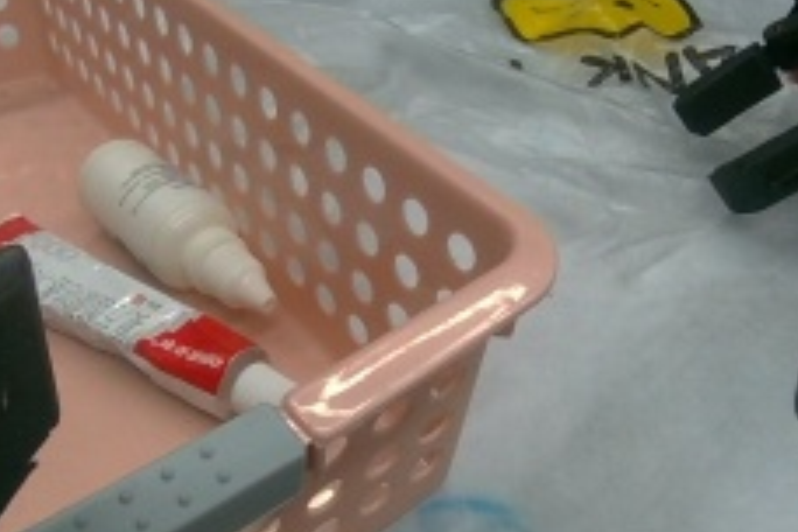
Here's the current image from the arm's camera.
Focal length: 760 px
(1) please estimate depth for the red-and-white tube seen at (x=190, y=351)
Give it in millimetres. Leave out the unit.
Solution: 203
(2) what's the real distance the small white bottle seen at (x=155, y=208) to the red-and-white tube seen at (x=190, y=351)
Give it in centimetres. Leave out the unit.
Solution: 5.2
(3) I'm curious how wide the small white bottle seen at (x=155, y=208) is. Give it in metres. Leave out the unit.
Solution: 0.029
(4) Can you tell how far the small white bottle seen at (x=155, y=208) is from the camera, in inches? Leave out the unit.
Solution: 9.0
